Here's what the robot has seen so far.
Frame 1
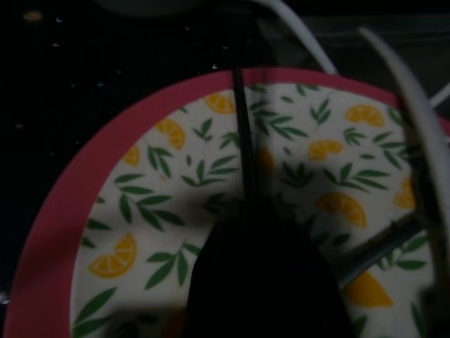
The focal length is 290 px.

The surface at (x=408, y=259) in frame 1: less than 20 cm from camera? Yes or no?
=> Yes.
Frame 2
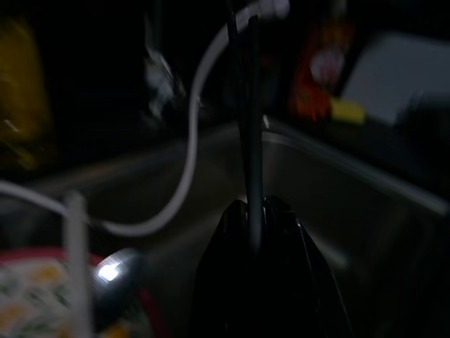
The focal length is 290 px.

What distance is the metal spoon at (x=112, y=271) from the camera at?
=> Around 22.4 cm.
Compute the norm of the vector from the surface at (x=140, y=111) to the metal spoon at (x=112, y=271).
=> Around 33.2 cm.
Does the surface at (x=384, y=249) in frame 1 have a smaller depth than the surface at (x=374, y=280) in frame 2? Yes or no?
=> Yes.
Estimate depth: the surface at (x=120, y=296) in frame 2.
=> Around 21.4 cm.
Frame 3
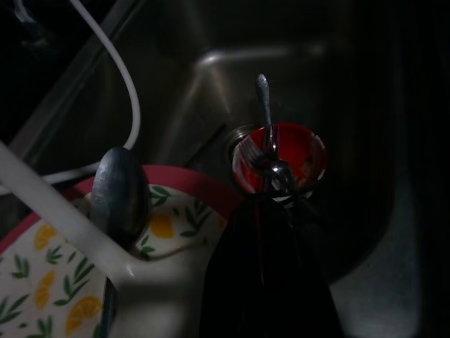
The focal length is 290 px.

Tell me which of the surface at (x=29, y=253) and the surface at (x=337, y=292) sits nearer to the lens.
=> The surface at (x=337, y=292).
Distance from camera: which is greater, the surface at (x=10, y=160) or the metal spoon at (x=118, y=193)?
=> The metal spoon at (x=118, y=193).
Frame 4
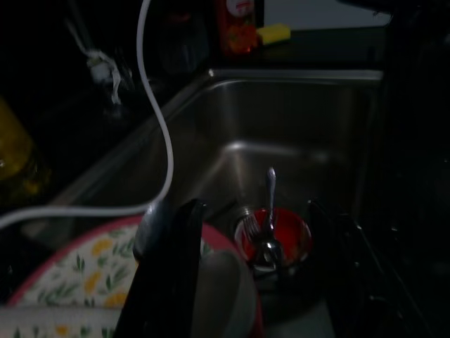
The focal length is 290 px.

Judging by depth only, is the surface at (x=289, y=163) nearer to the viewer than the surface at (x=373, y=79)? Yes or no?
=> No.
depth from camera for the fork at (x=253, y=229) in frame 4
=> Around 51.1 cm.
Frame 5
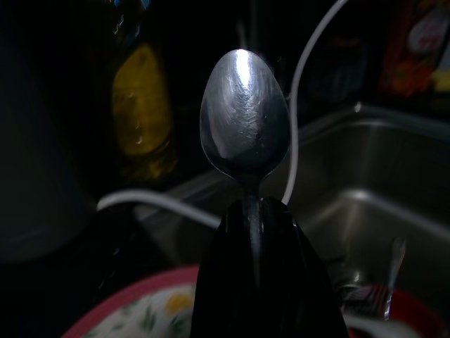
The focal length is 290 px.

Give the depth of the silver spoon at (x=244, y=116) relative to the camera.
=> Around 11.5 cm.
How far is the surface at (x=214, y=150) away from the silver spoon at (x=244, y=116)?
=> Around 1.9 cm.
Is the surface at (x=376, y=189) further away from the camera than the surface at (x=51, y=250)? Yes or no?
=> Yes.
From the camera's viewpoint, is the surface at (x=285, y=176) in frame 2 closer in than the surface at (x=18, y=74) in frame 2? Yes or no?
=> No.
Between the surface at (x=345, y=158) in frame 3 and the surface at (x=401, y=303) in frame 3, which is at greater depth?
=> The surface at (x=345, y=158) in frame 3.
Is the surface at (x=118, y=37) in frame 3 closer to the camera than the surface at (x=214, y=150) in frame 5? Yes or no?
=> No.
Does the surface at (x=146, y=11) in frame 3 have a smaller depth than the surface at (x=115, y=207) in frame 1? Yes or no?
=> No.
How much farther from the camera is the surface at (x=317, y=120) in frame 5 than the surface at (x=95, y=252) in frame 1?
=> 44.4 cm.
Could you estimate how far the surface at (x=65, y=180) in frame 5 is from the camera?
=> Around 26.7 cm.
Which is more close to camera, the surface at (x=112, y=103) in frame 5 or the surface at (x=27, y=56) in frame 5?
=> The surface at (x=27, y=56) in frame 5.
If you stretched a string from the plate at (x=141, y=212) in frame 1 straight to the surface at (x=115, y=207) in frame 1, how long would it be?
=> Around 1.1 cm.
